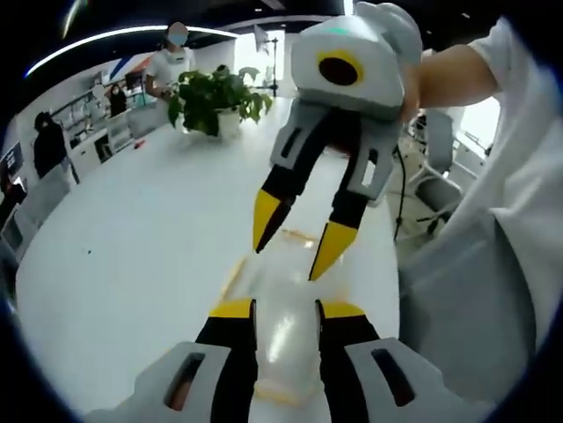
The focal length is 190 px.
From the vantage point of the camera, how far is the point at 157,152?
587 mm

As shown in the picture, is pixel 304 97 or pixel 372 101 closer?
pixel 372 101

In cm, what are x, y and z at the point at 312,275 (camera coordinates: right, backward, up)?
(2.0, -13.6, -4.8)

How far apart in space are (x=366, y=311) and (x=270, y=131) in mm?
703

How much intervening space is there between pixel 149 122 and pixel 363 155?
9.756 ft

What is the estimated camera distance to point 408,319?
19.9 cm

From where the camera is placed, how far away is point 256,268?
260 millimetres

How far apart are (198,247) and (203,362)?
0.852 feet

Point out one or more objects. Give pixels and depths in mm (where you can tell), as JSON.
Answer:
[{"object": "white tabletop", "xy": [132, 238], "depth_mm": 275}, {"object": "potted plant", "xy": [211, 99], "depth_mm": 461}, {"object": "clear container", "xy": [280, 330]}]

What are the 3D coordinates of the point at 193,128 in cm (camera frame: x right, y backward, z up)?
(-34.0, -57.7, 30.9)

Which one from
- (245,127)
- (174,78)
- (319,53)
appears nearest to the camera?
(319,53)

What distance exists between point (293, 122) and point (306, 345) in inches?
9.21

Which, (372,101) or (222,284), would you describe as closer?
(372,101)

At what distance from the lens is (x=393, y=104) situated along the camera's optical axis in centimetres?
8.4

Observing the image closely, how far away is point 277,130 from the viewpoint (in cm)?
72.1

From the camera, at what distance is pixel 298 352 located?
0.172 metres

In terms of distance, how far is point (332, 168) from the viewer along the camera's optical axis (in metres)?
0.491

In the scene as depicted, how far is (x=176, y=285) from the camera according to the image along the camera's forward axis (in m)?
0.224
